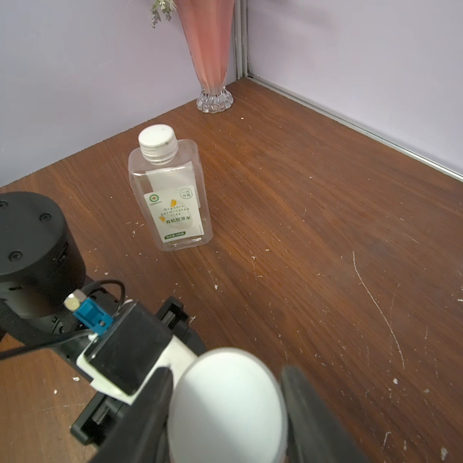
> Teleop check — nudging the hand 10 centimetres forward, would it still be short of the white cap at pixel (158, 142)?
yes
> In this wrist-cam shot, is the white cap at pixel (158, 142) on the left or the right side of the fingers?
left
